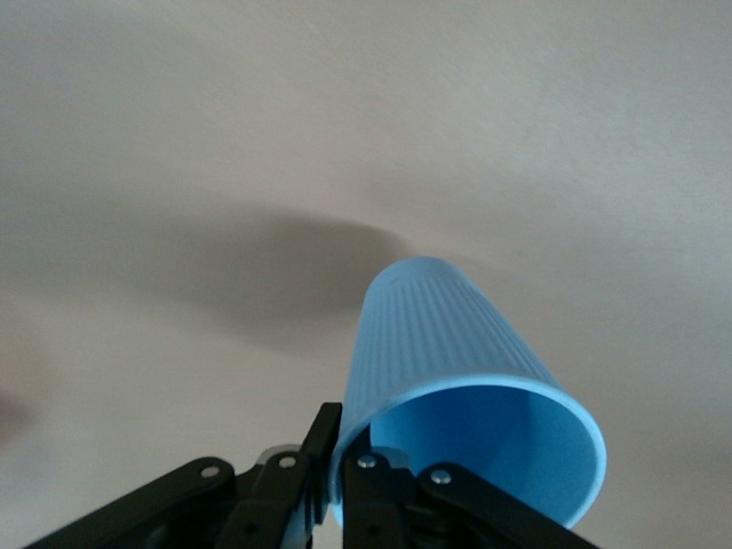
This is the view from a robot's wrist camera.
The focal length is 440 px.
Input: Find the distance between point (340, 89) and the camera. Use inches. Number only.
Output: 8.4
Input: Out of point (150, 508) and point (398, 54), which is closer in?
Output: point (150, 508)
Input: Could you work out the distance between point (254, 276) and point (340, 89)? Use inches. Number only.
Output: 4.3
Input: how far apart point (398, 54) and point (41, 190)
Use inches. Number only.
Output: 7.4
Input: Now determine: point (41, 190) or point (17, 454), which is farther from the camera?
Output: point (17, 454)
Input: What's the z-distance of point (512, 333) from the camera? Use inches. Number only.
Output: 5.8
